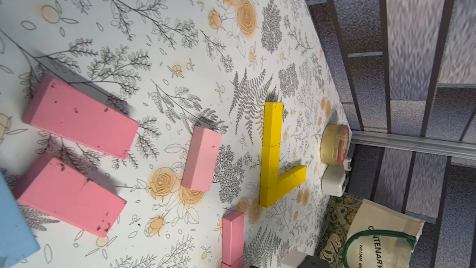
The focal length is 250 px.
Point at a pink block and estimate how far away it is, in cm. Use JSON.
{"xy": [62, 112], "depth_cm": 14.9}
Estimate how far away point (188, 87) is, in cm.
24.2
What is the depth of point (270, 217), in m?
0.436
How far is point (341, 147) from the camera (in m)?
0.602
